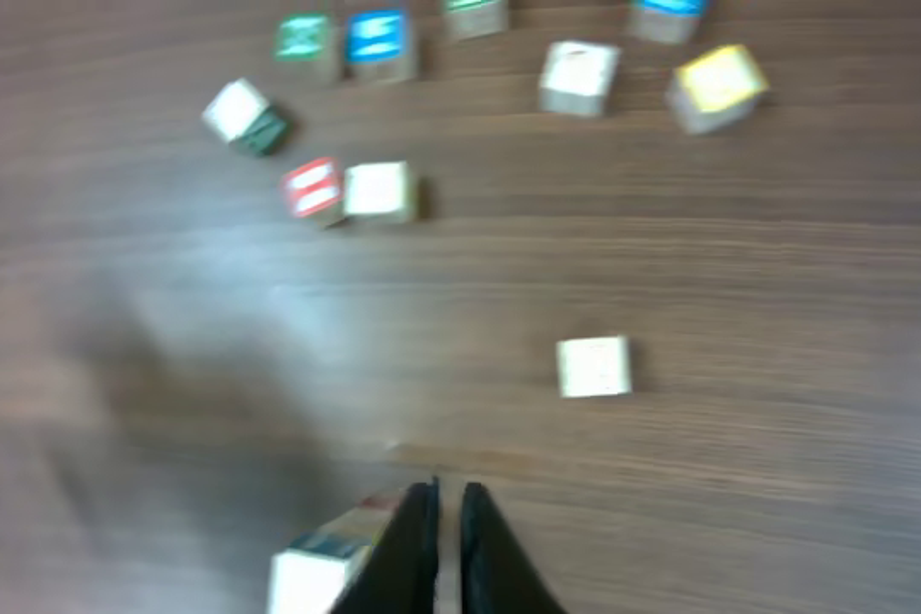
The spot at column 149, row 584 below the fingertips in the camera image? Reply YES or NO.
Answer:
YES
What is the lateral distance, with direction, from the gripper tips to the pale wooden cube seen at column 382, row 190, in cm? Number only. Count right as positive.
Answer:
-4.0
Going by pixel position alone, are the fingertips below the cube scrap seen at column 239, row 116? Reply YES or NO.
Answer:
YES
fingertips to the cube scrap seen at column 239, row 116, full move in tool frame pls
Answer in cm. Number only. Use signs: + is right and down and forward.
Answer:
-13.6, -3.5, 29.9
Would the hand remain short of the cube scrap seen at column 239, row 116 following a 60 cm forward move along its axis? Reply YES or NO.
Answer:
NO
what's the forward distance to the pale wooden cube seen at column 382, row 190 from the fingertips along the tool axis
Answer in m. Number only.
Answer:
0.254
